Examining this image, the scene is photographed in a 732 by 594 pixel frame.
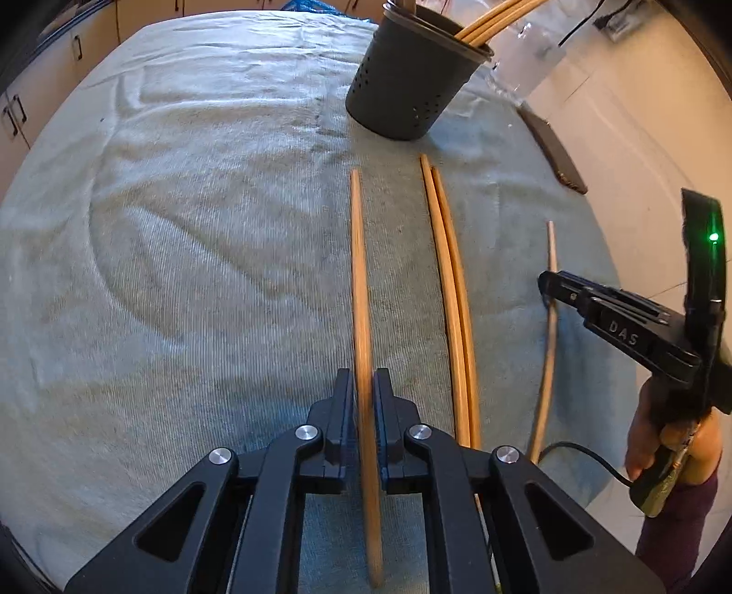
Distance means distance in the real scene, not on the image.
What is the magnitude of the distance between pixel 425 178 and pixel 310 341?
0.458ft

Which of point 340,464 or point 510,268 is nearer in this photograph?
point 340,464

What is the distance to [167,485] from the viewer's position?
0.278 feet

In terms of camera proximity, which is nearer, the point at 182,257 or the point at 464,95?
the point at 182,257

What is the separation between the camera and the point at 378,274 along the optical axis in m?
0.151

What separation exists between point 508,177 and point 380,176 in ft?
0.489

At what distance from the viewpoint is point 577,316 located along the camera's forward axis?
8.17 inches

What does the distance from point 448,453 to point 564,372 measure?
179 mm

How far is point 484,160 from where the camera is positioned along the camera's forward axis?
225 mm

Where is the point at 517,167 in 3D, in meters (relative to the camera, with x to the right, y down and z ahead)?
(0.166, -0.148, 0.246)

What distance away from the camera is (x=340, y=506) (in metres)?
0.108

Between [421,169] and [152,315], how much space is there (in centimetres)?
19.6

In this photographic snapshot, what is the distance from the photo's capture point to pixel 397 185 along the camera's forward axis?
176mm

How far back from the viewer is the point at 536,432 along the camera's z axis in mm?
154

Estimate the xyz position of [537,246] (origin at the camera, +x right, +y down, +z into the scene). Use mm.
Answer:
(154, -51, 212)

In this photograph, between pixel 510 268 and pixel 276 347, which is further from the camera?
pixel 510 268

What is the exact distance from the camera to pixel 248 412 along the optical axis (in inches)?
4.34

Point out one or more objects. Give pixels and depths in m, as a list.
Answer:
- dark perforated holder [406, 82]: 0.141 m
- grey-green cloth [182, 228]: 0.122 m
